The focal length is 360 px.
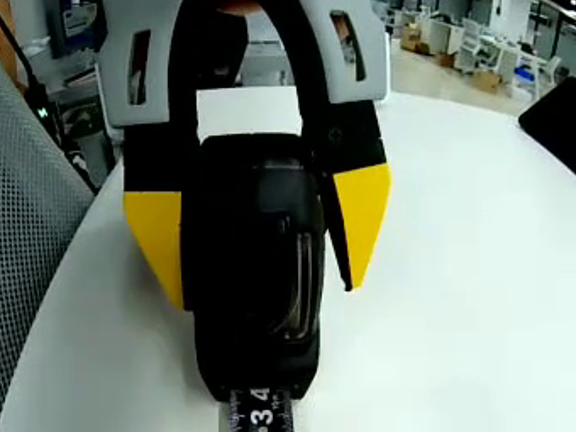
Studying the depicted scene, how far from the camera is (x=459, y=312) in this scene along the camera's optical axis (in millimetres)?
177

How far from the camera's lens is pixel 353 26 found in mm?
108

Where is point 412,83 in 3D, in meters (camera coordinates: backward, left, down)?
(-2.987, -1.127, -1.230)

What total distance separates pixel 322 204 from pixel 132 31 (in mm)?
92

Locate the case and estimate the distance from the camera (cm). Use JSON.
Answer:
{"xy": [253, 261], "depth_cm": 10.8}

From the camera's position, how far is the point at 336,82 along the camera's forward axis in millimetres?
114

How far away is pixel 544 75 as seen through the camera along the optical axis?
124.31 inches

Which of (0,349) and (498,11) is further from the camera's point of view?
(498,11)

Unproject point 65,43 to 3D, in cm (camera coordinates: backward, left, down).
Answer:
(-207.8, 159.3, -136.8)

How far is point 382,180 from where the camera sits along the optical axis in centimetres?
12.4

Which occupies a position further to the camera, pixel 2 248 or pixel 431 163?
pixel 431 163

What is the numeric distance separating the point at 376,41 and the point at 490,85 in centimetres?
411.7

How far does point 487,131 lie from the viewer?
40.7cm

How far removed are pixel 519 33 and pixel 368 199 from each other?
5711 mm

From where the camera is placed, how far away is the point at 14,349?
6.62 inches

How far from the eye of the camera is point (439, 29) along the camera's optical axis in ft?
12.29

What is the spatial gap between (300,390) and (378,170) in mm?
89
